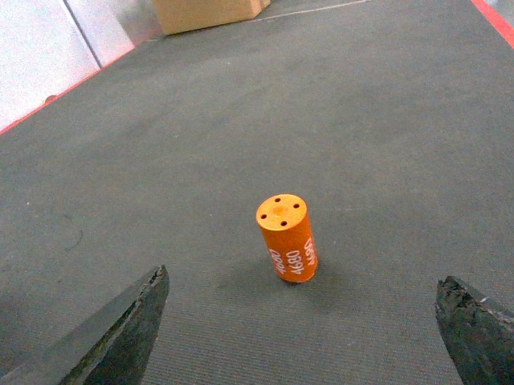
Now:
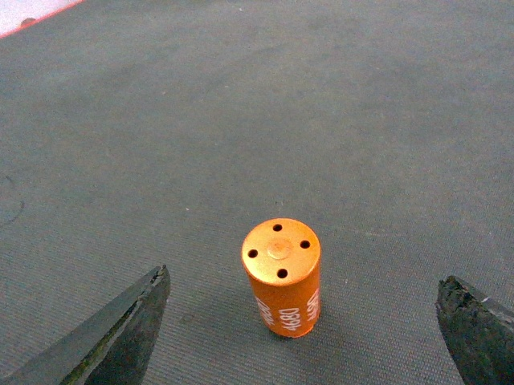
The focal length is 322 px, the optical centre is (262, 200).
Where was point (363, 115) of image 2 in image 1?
[336, 129]
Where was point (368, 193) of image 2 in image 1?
[345, 183]
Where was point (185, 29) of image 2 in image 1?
[185, 85]
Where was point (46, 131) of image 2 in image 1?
[87, 178]
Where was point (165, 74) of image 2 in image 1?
[174, 122]
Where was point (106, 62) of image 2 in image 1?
[124, 120]
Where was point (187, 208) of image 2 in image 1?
[210, 214]
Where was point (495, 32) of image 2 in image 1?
[434, 53]
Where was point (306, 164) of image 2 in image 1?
[296, 170]
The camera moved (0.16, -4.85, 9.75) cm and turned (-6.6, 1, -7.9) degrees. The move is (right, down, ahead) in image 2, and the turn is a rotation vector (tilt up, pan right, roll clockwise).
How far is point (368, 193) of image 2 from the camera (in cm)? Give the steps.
Same point in image 1: (345, 183)
Lens distortion: small
Without the rotation = (345, 183) rotated by (6.6, -1, 7.9) degrees = (344, 157)
Disparity in y = 157 - 193 = -36 px
Pixels from centre = 157 - 200 = -43 px
Depth = (focal length · move down - pixels from centre · move ahead) / disparity = (322 · (-4.85) - (-43) · 9.75) / (-36) = (-1561.7 - (-419.25)) / (-36) = -1142.45 / (-36) = 31.7 cm
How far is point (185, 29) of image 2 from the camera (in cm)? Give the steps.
Same point in image 1: (185, 85)
Lens distortion: small
Without the rotation = (185, 85) rotated by (6.6, -1, 7.9) degrees = (195, 30)
Disparity in x = 195 - 185 = 10 px
Pixels from centre = 195 - 262 = -67 px
Depth = (focal length · move right - pixels from centre · move ahead) / disparity = (322 · 0.16 - (-67) · 9.75) / 10 = (51.52 - (-653.25)) / 10 = 704.77 / 10 = 70.5 cm
